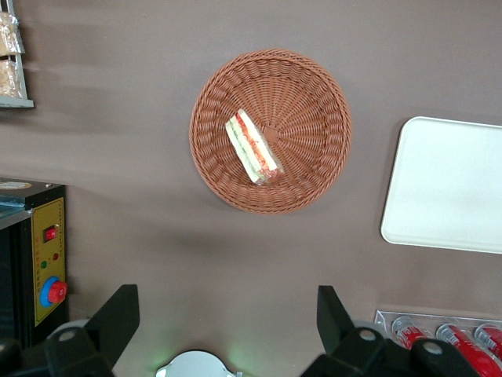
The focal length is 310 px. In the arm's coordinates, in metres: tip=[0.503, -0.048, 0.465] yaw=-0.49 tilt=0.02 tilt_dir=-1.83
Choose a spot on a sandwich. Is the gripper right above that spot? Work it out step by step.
Sandwich: pixel (252, 148)
Where the gripper would land: (244, 176)
Gap right in the picture ≈ 0.017 m
Gap up in the picture ≈ 0.058 m
Picture right, in the arm's axes = (cos(yaw), sin(yaw)) = (cos(-0.49), sin(-0.49)) = (0.882, -0.471)
Picture up, in the arm's axes = (-sin(yaw), cos(yaw)) = (0.471, 0.882)
Move = gap right × picture right + gap up × picture up = 0.017 × (0.882, -0.471) + 0.058 × (0.471, 0.882) = (0.042, 0.043) m
Target = tip + move = (0.503, -0.048) + (0.042, 0.043) = (0.545, -0.005) m
Length of the move = √(0.042² + 0.043²) = 0.060 m
Lined up (within 0.02 m)? 0.060 ≥ 0.02, so no
